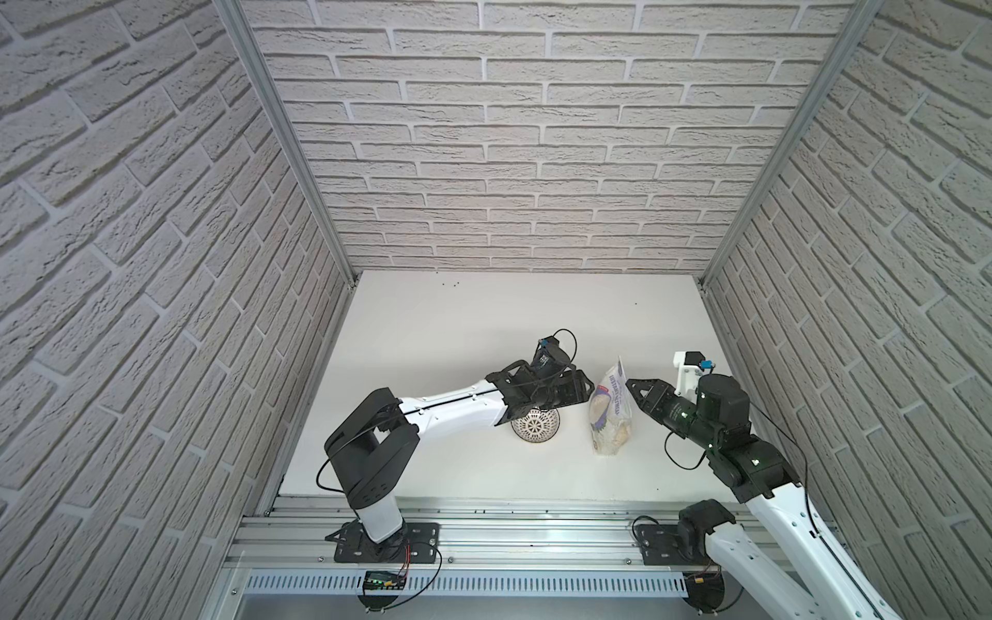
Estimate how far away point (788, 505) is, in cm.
48.4
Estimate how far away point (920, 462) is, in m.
0.609
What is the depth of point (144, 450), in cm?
56.2
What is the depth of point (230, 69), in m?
0.731
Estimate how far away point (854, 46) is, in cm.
73.6
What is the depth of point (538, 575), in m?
0.718
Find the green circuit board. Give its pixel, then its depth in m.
(373, 580), 0.732 m
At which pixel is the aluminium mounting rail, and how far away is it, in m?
(529, 543), 0.759 m
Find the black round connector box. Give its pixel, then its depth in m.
(703, 588), 0.709 m
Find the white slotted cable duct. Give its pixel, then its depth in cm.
(334, 583), 71.0 cm
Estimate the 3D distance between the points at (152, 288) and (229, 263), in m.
0.168
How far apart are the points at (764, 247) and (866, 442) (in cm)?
50.6
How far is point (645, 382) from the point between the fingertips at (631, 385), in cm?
5.1
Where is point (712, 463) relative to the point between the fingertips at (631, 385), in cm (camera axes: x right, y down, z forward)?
5.9, 8.0, -19.6
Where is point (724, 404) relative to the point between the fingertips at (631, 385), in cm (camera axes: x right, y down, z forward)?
6.6, -1.2, -21.3
